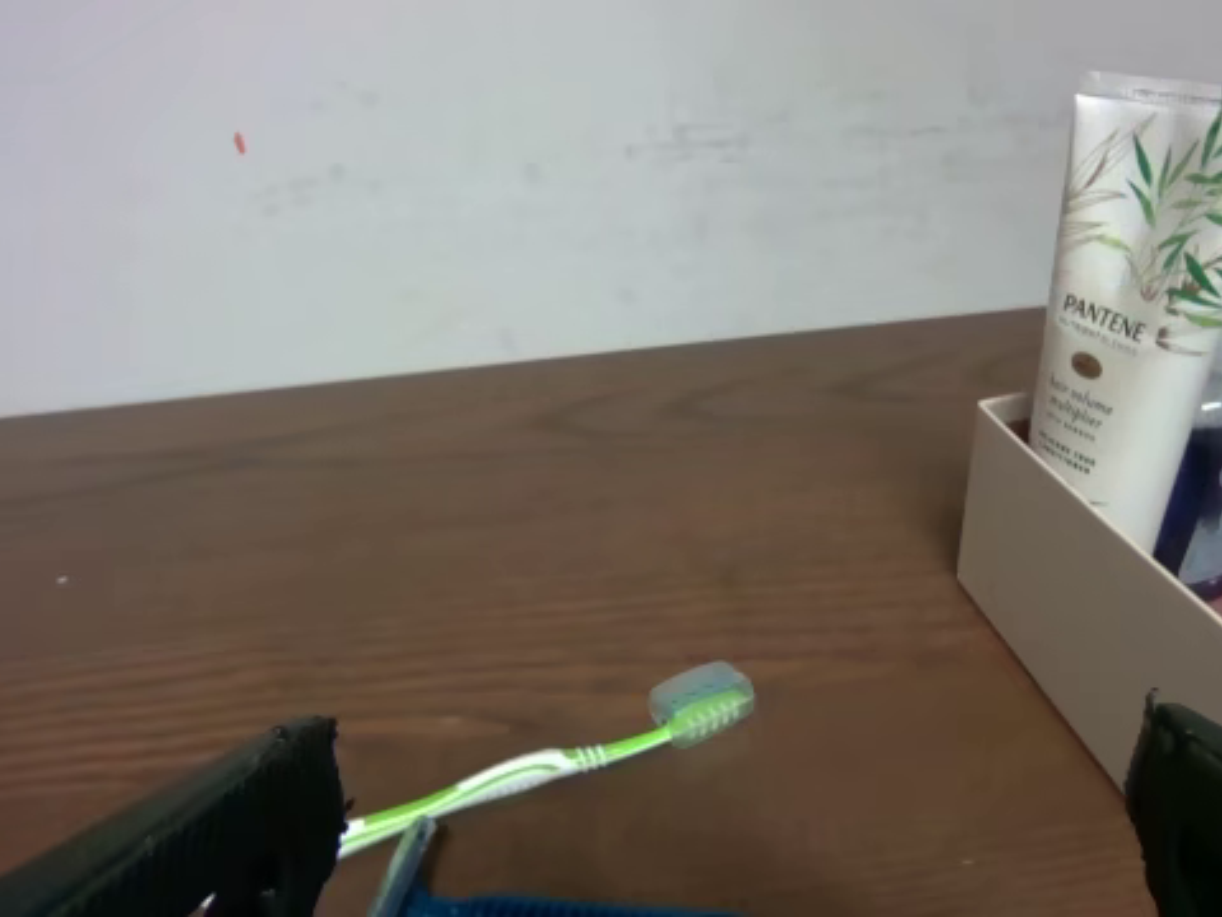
| lens-to-toothbrush distance (inches) | 12.5 |
| the Pantene tube real width (inches) | 2.1 |
| the Pantene tube actual length (inches) | 5.1 |
